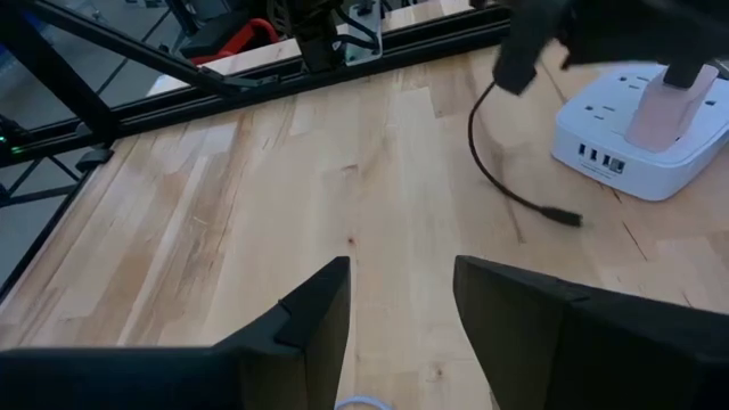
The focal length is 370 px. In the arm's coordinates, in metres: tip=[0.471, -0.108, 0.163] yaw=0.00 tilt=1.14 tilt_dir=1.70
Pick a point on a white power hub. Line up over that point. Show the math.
White power hub: pixel (629, 173)
Going straight down, the gripper lands: below the picture
Gap right in the picture ≈ 0.155 m
Gap up in the picture ≈ 0.145 m
Picture right, in the arm's axes = (cos(yaw), sin(yaw)) = (cos(0.00), sin(0.00)) = (1.000, 0.000)
Picture up, in the arm's axes = (-sin(yaw), cos(yaw)) = (0.000, 1.000)
Move = gap right · picture right + gap up · picture up = 0.155 · (1.000, 0.000) + 0.145 · (0.000, 1.000) = (0.155, 0.145) m
New position = tip + move = (0.471, -0.108) + (0.155, 0.145) = (0.626, 0.037) m
Length of the move = √(0.155² + 0.145²) = 0.212 m
Lined up before the move (within 0.02 m)? 0.212 ≥ 0.02, so no
